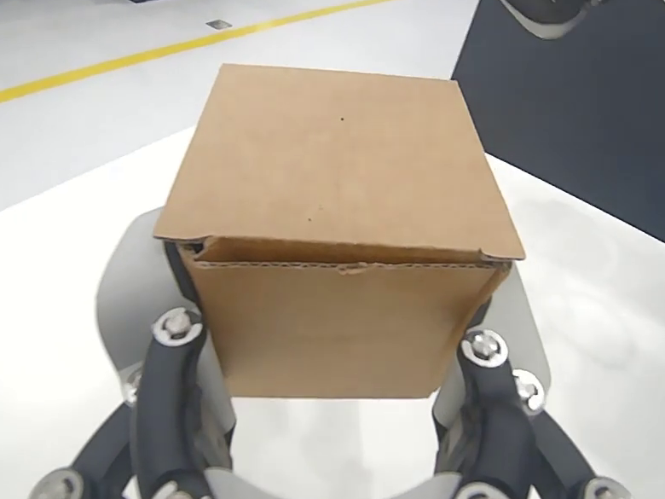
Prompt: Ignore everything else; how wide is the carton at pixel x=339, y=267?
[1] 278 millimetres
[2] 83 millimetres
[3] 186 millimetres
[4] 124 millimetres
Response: [2]

